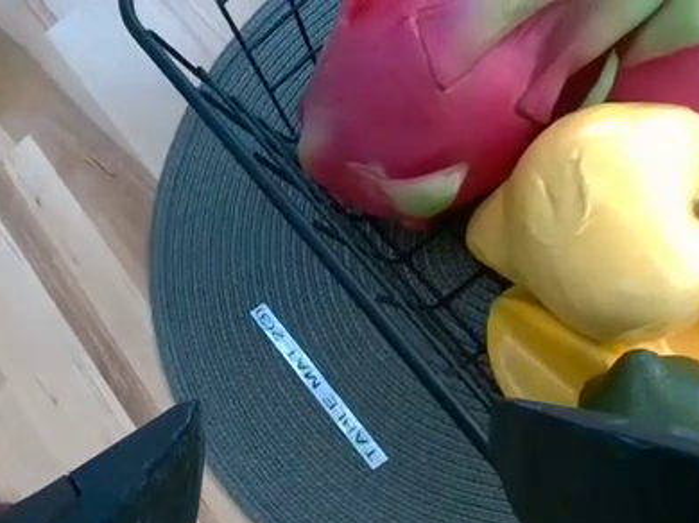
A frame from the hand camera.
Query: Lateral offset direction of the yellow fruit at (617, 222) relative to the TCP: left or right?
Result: right
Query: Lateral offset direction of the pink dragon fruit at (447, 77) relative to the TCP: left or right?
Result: right
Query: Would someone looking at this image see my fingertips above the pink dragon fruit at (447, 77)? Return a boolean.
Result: false
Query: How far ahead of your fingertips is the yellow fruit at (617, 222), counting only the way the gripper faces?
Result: 2.7 in
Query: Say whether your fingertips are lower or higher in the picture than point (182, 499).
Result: higher
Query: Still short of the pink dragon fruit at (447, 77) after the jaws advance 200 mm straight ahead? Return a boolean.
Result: false
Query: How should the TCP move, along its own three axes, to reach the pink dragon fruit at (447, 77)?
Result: right by 1.5 in / up by 2.5 in / forward by 4.3 in
